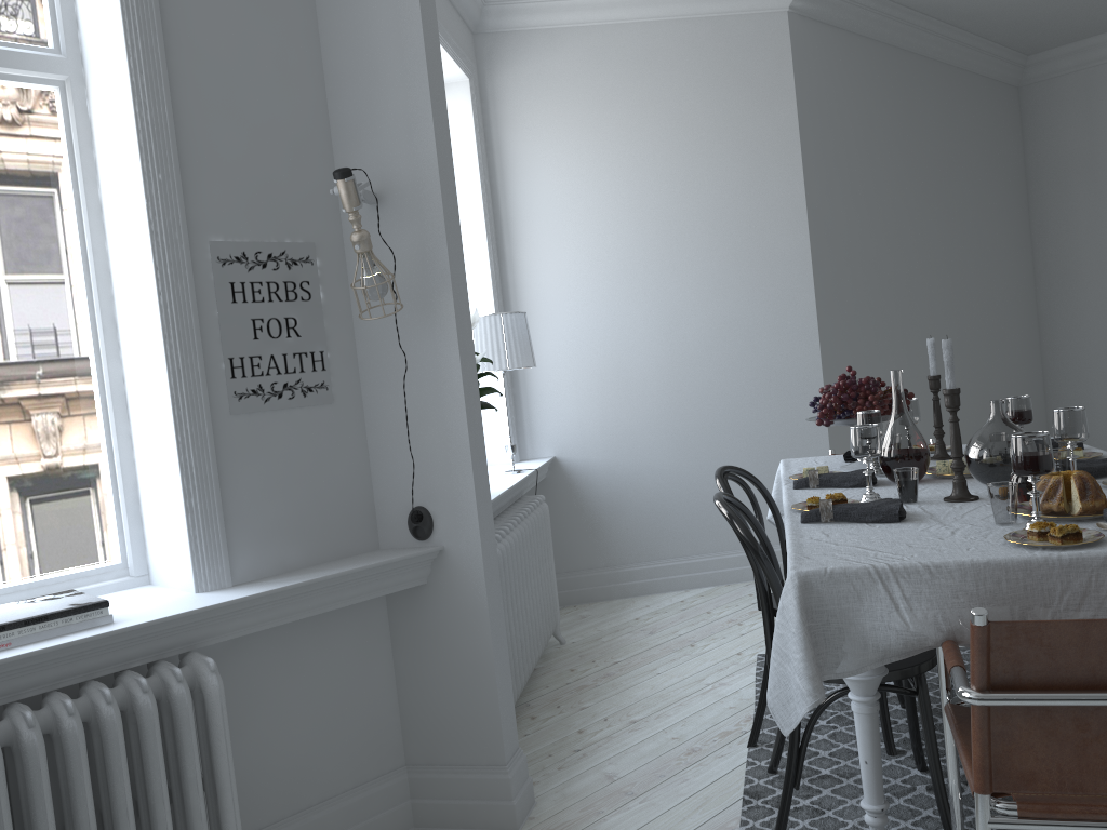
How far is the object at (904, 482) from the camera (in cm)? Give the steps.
Endpoints: (906, 466), (906, 503)
Real size ≈ 10.0 cm
Size in the image = 503 − 466 = 37 px
Focal length ≈ 960 px
Distance = focal length × real size / size in the image = 960 × 10.0 / 37 = 259.5 cm
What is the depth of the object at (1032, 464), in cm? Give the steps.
Endpoints: (1014, 432), (1027, 530)
Real size ≈ 21.4 cm
Size in the image = √((1027 − 1014)² + (530 − 432)²) = 99 px
Distance = focal length × real size / size in the image = 960 × 21.4 / 99 = 207.5 cm
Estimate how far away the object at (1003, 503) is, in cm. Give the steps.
Endpoints: (1000, 481), (1004, 525)
Real size ≈ 10.0 cm
Size in the image = √((1004 − 1000)² + (525 − 481)²) = 44 px
Distance = focal length × real size / size in the image = 960 × 10.0 / 44 = 218.2 cm
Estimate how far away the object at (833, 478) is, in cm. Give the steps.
Endpoints: (793, 482), (865, 478)
Real size ≈ 22.7 cm
Size in the image = √((865 − 793)² + (482 − 478)²) = 72 px
Distance = focal length × real size / size in the image = 960 × 22.7 / 72 = 302.7 cm
